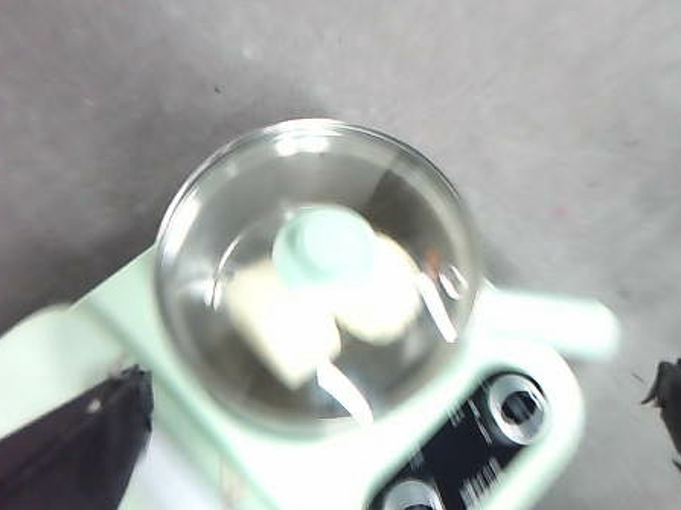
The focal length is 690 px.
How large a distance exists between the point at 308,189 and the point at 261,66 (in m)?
0.203

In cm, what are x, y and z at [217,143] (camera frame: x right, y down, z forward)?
(-8.7, -7.9, 49.9)

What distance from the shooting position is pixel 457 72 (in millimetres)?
532

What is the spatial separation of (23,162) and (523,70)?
0.369m

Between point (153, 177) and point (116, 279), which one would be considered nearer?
point (116, 279)

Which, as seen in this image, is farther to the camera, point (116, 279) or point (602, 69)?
point (602, 69)

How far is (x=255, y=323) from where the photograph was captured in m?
0.335

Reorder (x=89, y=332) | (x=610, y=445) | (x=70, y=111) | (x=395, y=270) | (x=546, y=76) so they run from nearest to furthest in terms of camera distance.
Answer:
(x=395, y=270)
(x=89, y=332)
(x=610, y=445)
(x=70, y=111)
(x=546, y=76)

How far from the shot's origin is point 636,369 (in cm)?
47.9

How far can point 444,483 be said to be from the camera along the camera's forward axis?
387 mm

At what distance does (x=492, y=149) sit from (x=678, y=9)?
0.227 metres

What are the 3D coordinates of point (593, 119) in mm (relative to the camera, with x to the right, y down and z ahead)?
(201, -108, 531)

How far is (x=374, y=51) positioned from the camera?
0.530m

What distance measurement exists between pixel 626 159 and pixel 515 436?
254mm

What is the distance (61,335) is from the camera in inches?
14.40

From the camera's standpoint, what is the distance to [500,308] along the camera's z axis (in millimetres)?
357

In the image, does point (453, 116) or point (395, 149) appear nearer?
point (395, 149)

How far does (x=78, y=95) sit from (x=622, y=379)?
0.429 m

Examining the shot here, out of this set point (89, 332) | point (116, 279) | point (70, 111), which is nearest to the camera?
point (89, 332)

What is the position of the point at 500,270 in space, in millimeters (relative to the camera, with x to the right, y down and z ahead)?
(115, 11, 491)

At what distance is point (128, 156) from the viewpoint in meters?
0.490

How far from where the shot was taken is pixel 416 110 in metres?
0.520

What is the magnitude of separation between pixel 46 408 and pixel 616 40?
1.611 feet
